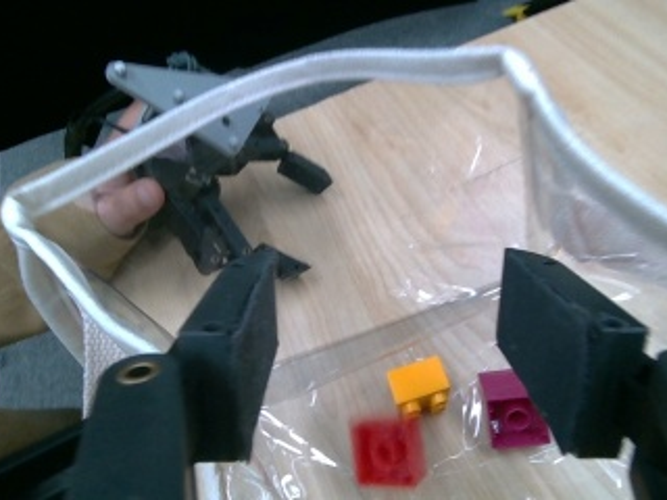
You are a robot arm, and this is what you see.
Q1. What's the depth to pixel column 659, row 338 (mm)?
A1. 268 mm

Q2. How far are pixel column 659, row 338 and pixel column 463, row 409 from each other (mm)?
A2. 129 mm

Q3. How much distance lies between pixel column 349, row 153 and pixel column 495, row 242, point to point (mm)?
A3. 146 mm

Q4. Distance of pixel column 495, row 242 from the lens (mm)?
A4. 321 mm

